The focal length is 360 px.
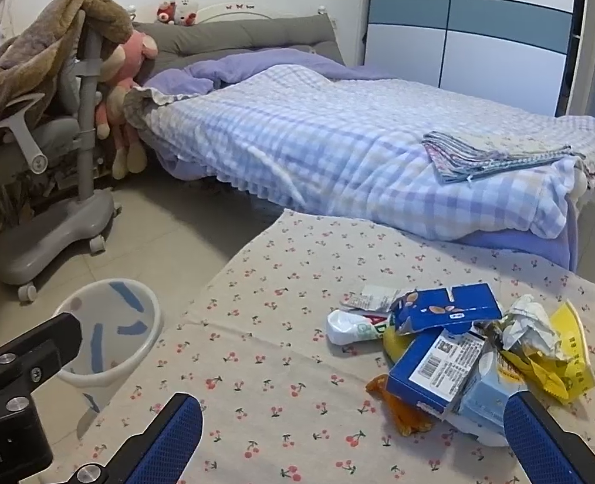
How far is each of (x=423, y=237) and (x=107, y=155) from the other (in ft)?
5.571

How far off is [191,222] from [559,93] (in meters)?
2.215

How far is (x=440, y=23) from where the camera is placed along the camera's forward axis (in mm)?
2182

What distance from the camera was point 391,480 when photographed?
0.797 feet

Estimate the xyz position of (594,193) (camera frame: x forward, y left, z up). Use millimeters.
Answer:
(1764, -1888, 397)

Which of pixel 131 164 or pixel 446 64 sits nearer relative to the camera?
pixel 131 164

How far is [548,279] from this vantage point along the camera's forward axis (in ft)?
1.476

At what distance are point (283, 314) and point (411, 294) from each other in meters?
0.153

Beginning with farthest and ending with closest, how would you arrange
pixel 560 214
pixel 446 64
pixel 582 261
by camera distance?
pixel 446 64 → pixel 582 261 → pixel 560 214

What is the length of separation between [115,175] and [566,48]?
2.658m

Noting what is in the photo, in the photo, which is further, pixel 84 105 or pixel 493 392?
pixel 84 105

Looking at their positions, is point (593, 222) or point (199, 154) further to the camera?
point (593, 222)

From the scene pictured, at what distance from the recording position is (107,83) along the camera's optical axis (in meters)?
1.448

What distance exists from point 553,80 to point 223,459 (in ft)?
8.219

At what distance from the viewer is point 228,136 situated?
39.74 inches

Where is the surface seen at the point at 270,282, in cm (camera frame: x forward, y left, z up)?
(48.7, 3.7, -5.4)

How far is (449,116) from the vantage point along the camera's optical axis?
3.337ft

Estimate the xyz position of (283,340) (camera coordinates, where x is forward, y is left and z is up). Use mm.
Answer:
(389, 17, -108)

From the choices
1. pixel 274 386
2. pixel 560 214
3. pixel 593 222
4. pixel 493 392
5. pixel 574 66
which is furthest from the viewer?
pixel 574 66

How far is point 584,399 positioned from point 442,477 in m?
0.209

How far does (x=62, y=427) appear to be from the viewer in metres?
0.598

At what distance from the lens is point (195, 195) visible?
5.076ft

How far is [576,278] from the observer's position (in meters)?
0.436
